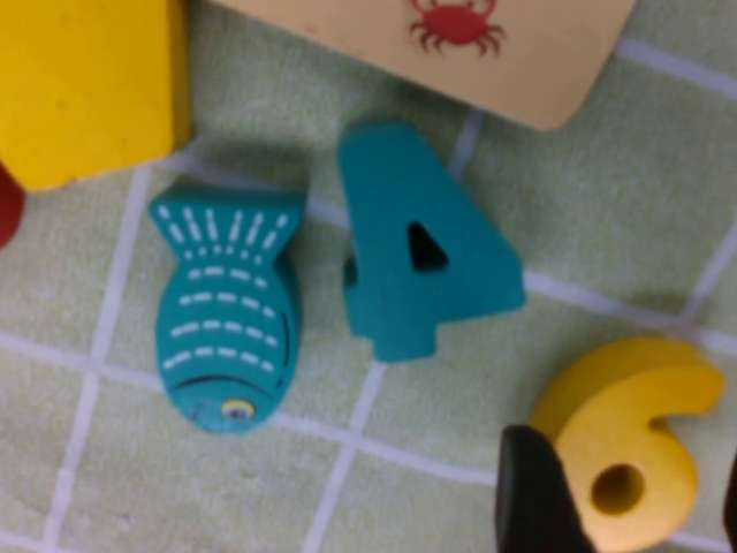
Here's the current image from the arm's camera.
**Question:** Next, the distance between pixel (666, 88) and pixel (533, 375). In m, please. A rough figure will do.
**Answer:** 0.06

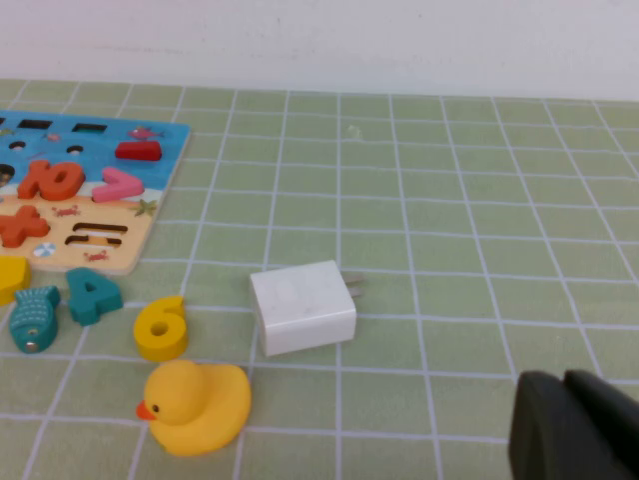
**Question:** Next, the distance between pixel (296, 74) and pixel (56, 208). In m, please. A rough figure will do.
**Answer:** 0.24

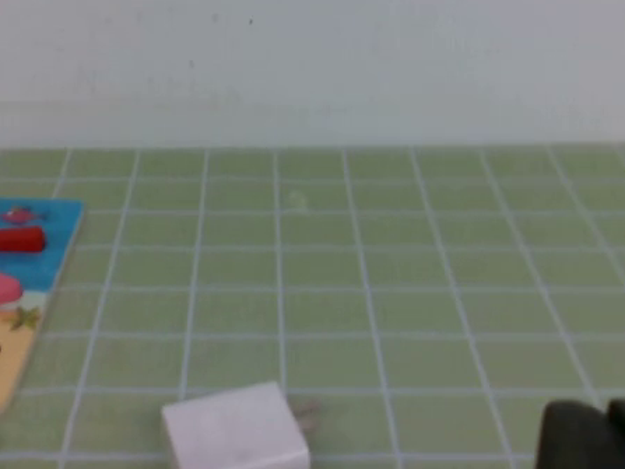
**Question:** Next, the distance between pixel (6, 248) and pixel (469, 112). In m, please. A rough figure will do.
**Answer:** 0.30

